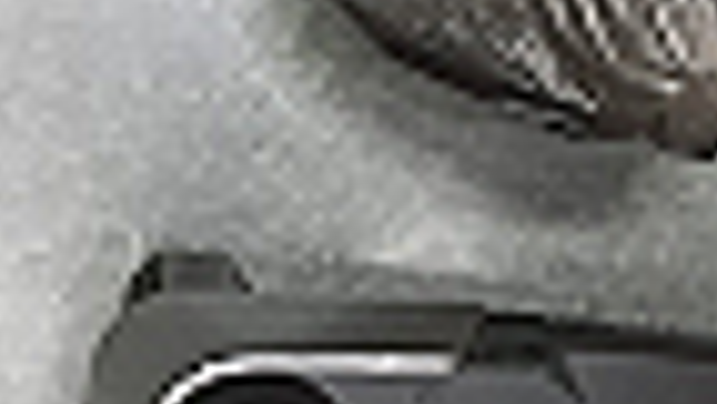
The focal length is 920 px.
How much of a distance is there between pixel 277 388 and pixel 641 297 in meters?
0.479

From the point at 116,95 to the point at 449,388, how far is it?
0.364 meters

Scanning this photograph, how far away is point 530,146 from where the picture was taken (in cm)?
78.6

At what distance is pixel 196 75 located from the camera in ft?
2.352

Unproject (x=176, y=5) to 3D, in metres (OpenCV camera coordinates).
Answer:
(-0.134, -0.148, 0.713)

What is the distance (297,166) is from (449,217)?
0.439 ft

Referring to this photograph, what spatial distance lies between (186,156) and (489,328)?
29.0cm

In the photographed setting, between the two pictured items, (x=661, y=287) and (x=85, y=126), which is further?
(x=661, y=287)

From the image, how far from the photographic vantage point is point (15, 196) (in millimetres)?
695

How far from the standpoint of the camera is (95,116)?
704 mm

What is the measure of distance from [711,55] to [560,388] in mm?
218

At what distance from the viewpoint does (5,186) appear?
69.4 cm

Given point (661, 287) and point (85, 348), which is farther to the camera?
point (661, 287)

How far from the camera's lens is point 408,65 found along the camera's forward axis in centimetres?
64.6

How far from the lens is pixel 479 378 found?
0.485 meters

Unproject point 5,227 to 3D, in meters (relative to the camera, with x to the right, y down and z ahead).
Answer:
(-0.248, 0.018, 0.694)

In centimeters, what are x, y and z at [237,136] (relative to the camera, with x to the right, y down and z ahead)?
(-9.1, -5.1, 72.5)

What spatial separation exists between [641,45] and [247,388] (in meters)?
0.303

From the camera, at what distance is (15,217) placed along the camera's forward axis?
0.695 meters

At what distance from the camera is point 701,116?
0.562 m
